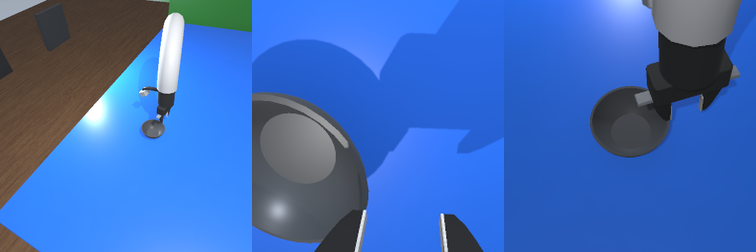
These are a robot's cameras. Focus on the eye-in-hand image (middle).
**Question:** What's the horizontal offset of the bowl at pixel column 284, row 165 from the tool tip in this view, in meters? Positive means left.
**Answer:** +0.079

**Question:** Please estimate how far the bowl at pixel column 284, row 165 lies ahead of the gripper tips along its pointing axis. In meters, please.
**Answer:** 0.033

